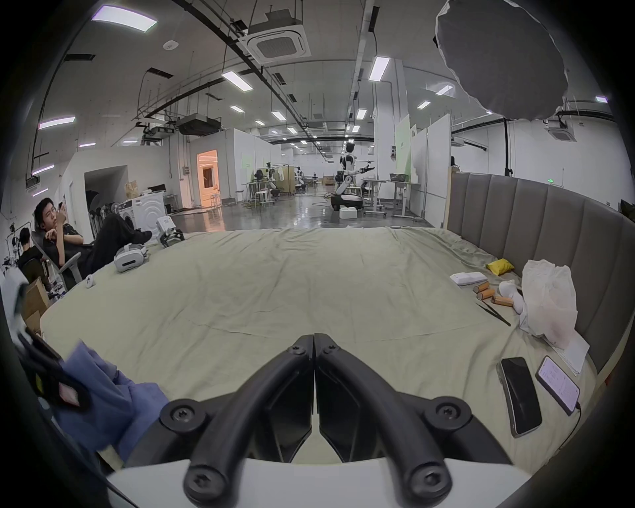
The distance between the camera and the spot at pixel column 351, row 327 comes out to 35.2 cm.
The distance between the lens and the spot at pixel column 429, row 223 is 287.5 cm.
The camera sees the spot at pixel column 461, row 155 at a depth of 562.4 cm.
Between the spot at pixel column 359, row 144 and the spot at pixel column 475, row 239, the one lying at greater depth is the spot at pixel column 359, row 144.
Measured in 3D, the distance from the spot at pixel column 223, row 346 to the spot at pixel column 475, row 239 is 103.9 cm.
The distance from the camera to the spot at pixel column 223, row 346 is 30.0 cm.
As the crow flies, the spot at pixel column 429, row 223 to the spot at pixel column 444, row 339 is 316.7 cm.
